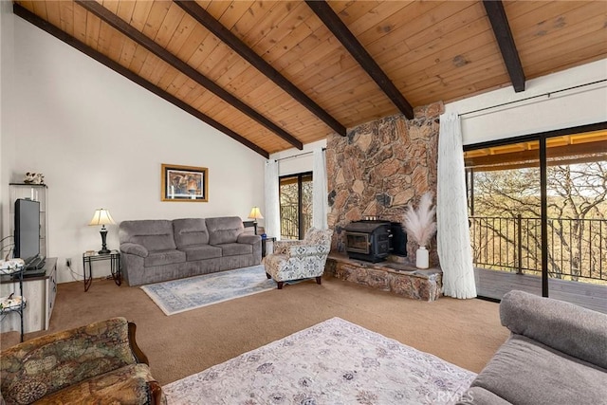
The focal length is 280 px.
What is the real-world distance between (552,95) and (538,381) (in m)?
2.98

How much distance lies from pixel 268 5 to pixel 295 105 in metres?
1.76

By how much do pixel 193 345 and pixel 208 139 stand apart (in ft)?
14.7

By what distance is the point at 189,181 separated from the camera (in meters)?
5.66

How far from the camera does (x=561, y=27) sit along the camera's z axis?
2.43 meters

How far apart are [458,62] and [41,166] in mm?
5850

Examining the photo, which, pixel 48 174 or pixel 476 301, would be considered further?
pixel 48 174

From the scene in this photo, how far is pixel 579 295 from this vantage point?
338cm

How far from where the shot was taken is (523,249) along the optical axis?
13.6 ft

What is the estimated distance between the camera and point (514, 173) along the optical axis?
3.71 meters

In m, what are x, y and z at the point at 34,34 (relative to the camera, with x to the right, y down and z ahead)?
(-4.02, -2.51, 4.17)

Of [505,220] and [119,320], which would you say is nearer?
[119,320]

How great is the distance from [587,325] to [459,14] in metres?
2.61

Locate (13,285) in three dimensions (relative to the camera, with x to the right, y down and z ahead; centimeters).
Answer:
(-273, 78, 262)

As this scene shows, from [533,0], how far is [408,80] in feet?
4.38

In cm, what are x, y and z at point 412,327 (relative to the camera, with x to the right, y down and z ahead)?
(104, 120, 267)

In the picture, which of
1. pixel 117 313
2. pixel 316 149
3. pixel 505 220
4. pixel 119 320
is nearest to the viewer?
pixel 119 320

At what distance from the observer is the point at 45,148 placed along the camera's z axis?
167 inches

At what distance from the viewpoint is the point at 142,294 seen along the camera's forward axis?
12.4 feet

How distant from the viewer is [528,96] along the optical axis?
3.00 m

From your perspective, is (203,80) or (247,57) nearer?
(247,57)

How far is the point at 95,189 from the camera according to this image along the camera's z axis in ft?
15.3

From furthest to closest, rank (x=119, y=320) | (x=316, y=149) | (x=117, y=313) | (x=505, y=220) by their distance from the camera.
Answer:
1. (x=316, y=149)
2. (x=505, y=220)
3. (x=117, y=313)
4. (x=119, y=320)
